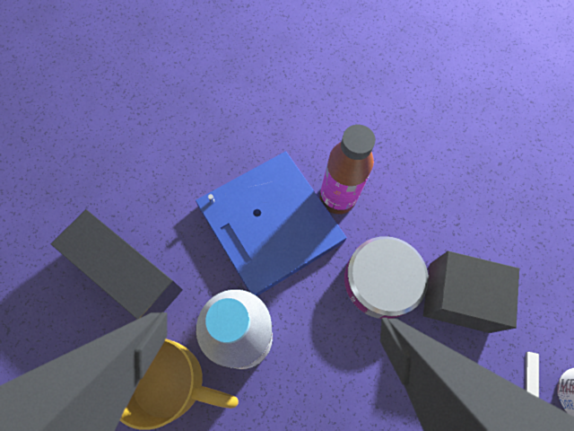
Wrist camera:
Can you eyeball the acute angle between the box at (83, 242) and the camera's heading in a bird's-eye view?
57 deg.

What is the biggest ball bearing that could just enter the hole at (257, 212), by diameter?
1cm.

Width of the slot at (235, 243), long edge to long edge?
1cm.

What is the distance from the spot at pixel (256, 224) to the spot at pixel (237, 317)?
19cm.

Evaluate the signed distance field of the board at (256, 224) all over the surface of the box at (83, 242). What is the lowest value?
6cm.

